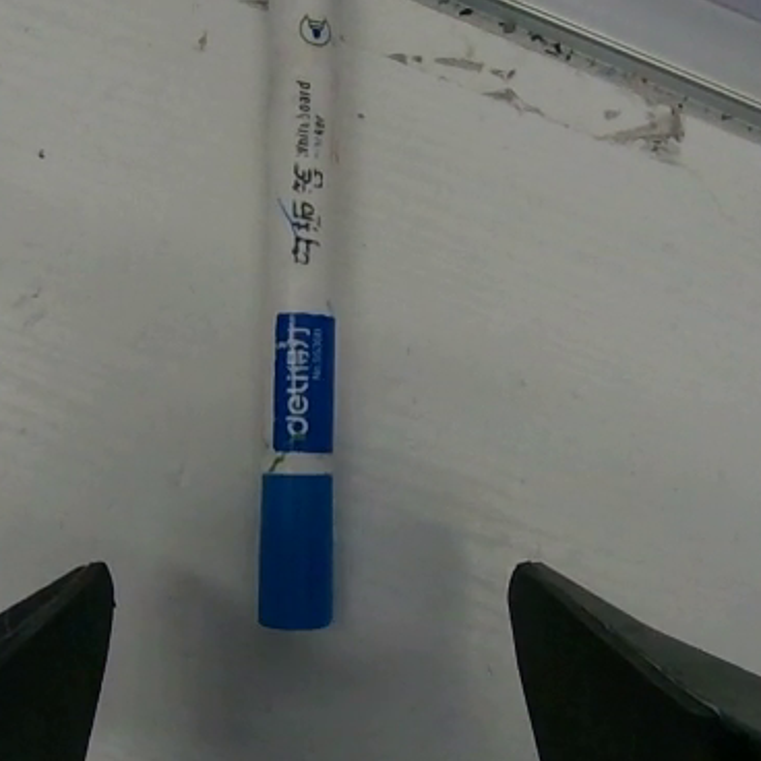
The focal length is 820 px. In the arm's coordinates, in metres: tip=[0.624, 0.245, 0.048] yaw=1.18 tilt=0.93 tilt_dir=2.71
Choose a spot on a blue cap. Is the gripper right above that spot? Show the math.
Blue cap: pixel (296, 499)
Going straight down, the gripper lands at: (306, 527)
Error right in the image ≈ -0.002 m
Error up in the image ≈ 0.006 m
Image right, in the arm's axes = (cos(yaw), sin(yaw)) = (cos(1.18), sin(1.18)) = (0.381, 0.925)
Image up, in the arm's axes = (-sin(yaw), cos(yaw)) = (-0.925, 0.381)
Move = error right × image right + error up × image up = -0.002 × (0.381, 0.925) + 0.006 × (-0.925, 0.381) = (-0.006, 0.000) m
Goal = tip + move = (0.624, 0.245) + (-0.006, 0.000) = (0.618, 0.245) m
Length of the move = √((-0.006)² + 0.000²) = 0.006 m
Lined up (within 0.02 m)? 0.006 < 0.02, so yes
